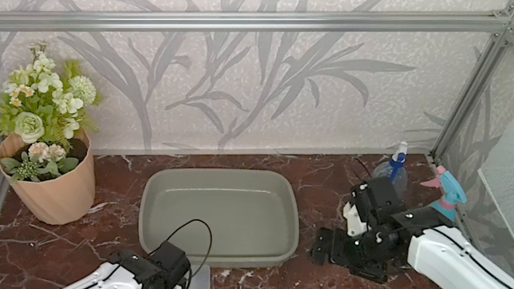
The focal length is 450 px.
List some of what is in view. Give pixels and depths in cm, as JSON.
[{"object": "artificial green white flowers", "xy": [42, 108], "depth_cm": 91.9}]
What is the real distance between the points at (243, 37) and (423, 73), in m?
0.451
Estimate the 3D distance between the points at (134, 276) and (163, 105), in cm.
63.7
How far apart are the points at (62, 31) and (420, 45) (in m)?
0.808
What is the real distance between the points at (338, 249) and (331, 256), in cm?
1.8
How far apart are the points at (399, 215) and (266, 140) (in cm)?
64.3
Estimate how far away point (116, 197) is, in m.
1.146
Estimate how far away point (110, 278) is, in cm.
59.7
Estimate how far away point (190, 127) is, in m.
1.216
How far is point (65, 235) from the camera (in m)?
1.068
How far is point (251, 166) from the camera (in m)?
1.215
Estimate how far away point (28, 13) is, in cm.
96.2
